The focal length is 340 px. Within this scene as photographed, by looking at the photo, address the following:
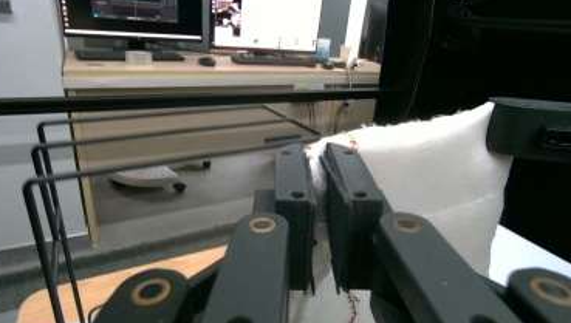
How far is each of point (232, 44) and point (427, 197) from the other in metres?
1.749

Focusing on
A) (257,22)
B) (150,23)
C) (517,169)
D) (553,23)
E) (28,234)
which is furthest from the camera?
(257,22)

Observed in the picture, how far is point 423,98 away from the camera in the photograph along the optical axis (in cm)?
154.3

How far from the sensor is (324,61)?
1905mm

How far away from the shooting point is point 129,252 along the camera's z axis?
4.627ft

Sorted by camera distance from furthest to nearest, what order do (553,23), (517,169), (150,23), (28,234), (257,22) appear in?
(257,22) → (150,23) → (517,169) → (28,234) → (553,23)

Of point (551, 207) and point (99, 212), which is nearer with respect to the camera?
point (551, 207)

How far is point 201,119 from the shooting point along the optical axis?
4.864 feet

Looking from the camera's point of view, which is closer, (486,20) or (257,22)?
(486,20)

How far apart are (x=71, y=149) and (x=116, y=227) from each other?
47.4 centimetres

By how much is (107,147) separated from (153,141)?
0.586 feet

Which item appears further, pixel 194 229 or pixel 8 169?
pixel 194 229

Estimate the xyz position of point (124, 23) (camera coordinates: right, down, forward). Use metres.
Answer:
(-0.743, -0.636, 1.515)

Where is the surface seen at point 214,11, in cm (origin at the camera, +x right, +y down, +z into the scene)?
(-35.5, -74.9, 164.8)

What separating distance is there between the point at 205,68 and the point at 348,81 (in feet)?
2.456

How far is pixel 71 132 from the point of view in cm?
121.6

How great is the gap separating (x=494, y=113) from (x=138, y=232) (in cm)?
161.8

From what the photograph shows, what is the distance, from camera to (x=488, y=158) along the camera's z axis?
0.527ft

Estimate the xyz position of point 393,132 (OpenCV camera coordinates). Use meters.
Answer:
(0.047, -0.013, 0.146)

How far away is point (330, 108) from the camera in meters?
1.757

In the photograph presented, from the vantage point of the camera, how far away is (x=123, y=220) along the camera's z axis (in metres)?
1.603

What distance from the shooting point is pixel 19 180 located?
1181 mm

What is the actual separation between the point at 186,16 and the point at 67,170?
35.92 inches
